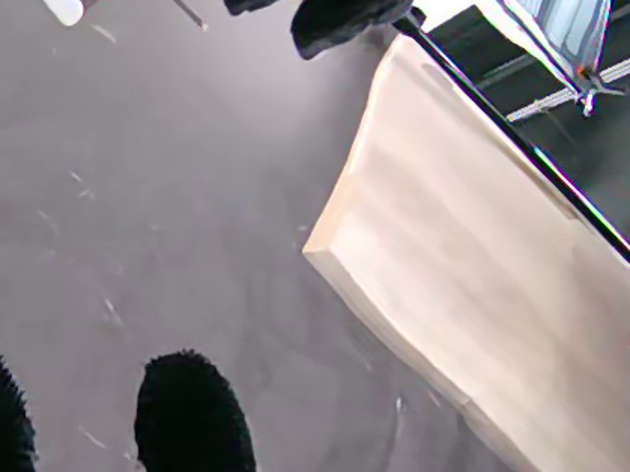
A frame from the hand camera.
the spot at pixel [298, 157] distance from viewpoint: 91 centimeters.
the spot at pixel [624, 107] vs the spot at pixel [424, 316] nearer camera: The spot at pixel [424, 316].
the spot at pixel [99, 361] observed depth: 63 centimeters.
sensor-to-spot at pixel [588, 244] distance: 130 centimeters.
sensor-to-spot at pixel [345, 274] distance: 89 centimeters.
distance from camera to the spot at pixel [284, 214]: 86 centimeters.
